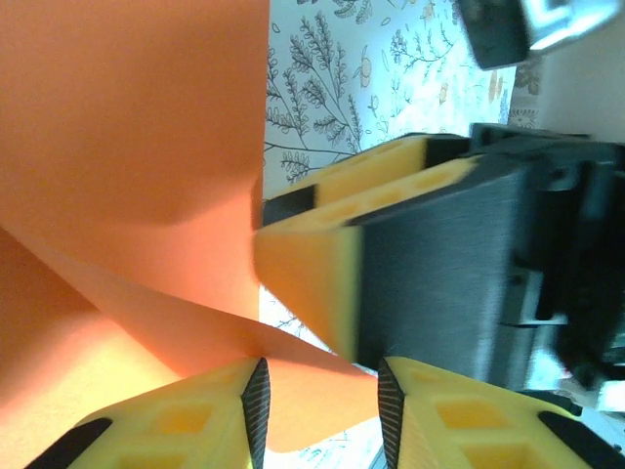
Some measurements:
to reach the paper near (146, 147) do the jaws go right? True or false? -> false
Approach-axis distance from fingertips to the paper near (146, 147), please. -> Counting only the direction the gripper points, the paper near (146, 147) is ahead of the jaw tips by 3.1 centimeters.
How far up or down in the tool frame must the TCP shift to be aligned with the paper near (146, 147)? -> The gripper's vertical error to the paper near (146, 147), expressed in its own frame, is 4.9 centimeters up.
